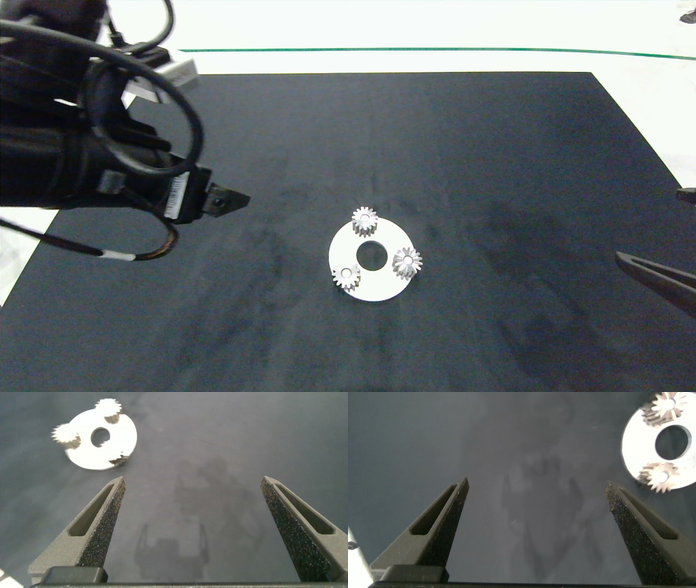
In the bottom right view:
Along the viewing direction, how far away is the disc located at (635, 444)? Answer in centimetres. I'd say 26.3 cm.
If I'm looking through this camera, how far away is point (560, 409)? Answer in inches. Approximately 10.7 in.
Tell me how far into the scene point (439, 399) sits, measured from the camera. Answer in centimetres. Point (439, 399) sits about 28.5 cm away.
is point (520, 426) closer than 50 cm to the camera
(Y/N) Y
